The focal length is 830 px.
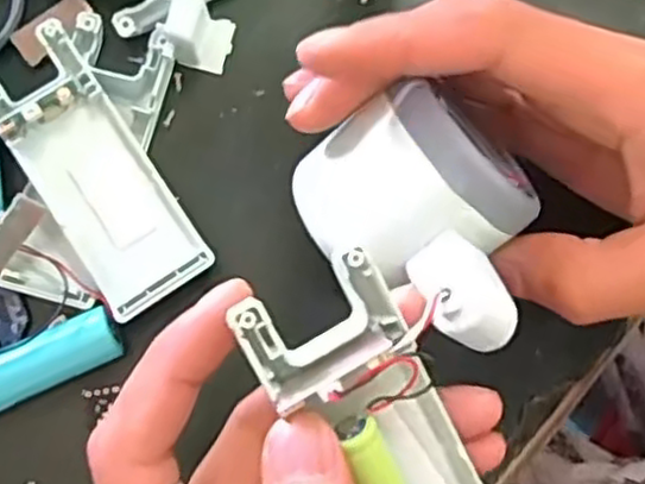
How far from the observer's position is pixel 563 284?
24.0 centimetres

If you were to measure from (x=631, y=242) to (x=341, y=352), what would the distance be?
0.295 feet

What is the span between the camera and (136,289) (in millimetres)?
283

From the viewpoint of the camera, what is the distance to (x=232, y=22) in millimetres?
312

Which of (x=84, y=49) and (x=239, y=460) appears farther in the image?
(x=84, y=49)

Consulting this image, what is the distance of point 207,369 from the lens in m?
0.209

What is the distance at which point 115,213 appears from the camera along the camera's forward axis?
0.949 feet

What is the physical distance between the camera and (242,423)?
0.225 meters

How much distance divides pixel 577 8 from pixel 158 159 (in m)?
0.169

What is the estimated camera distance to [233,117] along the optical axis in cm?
30.7

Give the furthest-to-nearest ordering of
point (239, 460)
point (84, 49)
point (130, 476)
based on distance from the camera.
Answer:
point (84, 49) → point (239, 460) → point (130, 476)

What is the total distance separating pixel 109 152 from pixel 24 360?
0.077 m

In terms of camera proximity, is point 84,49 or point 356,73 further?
point 84,49

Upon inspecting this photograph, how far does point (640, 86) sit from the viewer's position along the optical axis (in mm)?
221

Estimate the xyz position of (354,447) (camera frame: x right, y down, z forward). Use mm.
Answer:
(7, 50, 209)

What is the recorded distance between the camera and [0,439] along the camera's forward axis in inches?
11.28

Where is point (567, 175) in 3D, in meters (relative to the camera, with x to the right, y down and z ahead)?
(0.086, -0.024, 0.297)

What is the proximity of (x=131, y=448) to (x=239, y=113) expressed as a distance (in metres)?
0.144

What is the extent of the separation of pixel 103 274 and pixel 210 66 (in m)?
0.088

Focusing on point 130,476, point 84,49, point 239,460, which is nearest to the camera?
point 130,476

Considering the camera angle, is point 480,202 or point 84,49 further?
point 84,49

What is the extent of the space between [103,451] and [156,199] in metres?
0.108

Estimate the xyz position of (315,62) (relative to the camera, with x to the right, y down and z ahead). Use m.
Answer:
(-0.002, -0.049, 0.220)
